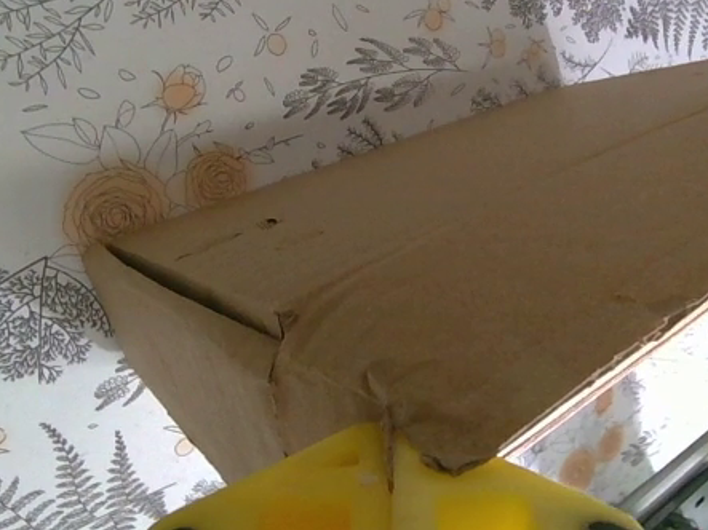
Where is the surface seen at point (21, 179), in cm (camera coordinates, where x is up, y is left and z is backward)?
(3.1, 11.8, -22.5)

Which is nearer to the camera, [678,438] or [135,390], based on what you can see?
[135,390]

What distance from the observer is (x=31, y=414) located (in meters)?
0.242

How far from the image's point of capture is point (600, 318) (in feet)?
0.333

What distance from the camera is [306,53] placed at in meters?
0.275

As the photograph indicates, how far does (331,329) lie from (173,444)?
18.8cm

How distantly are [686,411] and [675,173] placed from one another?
0.448 meters

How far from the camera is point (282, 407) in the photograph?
0.404ft

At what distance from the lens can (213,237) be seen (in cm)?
19.6

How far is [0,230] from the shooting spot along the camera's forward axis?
225mm

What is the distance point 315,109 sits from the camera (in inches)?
11.12

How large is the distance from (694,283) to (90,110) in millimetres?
211

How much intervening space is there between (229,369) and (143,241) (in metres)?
0.098

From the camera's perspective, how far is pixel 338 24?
28.0cm

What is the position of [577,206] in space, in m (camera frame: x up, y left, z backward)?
(0.013, -0.052, -0.141)

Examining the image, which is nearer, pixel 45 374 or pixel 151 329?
pixel 151 329

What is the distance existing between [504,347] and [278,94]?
0.663 feet

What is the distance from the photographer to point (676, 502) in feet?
1.693

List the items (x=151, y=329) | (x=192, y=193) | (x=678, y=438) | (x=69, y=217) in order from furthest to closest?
1. (x=678, y=438)
2. (x=192, y=193)
3. (x=69, y=217)
4. (x=151, y=329)

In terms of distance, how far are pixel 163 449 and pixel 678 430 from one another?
0.434 meters

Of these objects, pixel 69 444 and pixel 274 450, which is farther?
pixel 69 444

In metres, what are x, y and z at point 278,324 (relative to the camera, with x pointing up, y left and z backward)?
(-0.011, 0.014, -0.122)

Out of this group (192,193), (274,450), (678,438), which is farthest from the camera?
(678,438)
